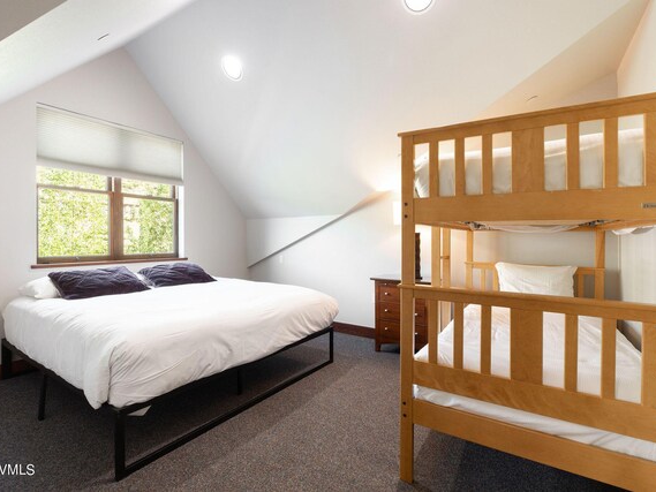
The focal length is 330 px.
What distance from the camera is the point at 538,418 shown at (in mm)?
1340

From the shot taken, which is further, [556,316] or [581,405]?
[556,316]

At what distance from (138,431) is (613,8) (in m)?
3.83

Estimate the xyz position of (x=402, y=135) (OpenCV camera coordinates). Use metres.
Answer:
(0.36, -0.53, 1.61)

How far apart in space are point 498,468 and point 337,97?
290 cm

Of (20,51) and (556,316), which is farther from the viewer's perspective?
(556,316)

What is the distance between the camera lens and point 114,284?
291cm

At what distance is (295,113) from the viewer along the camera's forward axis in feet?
10.9

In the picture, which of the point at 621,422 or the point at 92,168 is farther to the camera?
the point at 92,168

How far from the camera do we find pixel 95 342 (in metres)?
1.70

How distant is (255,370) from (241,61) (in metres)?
2.86

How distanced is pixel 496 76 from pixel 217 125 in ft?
9.63

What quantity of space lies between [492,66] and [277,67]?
1.78 meters

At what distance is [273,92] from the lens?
10.7 feet

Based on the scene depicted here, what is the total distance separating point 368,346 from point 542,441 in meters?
2.40

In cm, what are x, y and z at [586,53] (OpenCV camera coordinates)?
(185, -138, 243)

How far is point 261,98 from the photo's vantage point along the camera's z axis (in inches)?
133

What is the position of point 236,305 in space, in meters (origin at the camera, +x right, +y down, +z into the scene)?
(-0.67, 0.44, 2.42)

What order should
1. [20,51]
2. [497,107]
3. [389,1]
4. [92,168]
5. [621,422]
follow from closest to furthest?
[621,422], [20,51], [389,1], [497,107], [92,168]

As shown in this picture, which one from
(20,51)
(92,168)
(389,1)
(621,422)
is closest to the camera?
(621,422)

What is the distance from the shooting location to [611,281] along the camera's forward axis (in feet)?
9.51

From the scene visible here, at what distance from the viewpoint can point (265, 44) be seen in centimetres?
289

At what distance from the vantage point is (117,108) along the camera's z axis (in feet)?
11.7
